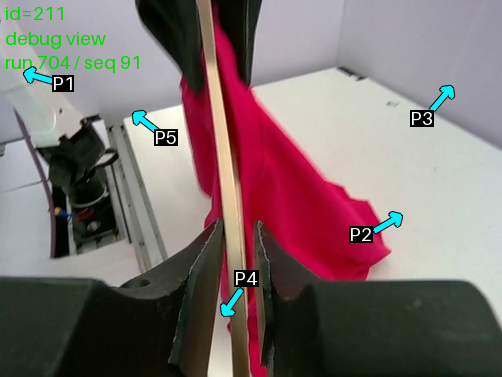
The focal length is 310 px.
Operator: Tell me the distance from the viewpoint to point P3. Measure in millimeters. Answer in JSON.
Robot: {"estimate_mm": 713}
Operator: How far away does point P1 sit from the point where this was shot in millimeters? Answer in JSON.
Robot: {"estimate_mm": 391}
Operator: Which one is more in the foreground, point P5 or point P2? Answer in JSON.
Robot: {"estimate": "point P2"}
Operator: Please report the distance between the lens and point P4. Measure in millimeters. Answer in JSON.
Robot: {"estimate_mm": 405}
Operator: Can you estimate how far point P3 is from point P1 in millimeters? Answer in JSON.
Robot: {"estimate_mm": 829}
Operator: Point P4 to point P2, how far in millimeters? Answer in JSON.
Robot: {"estimate_mm": 330}
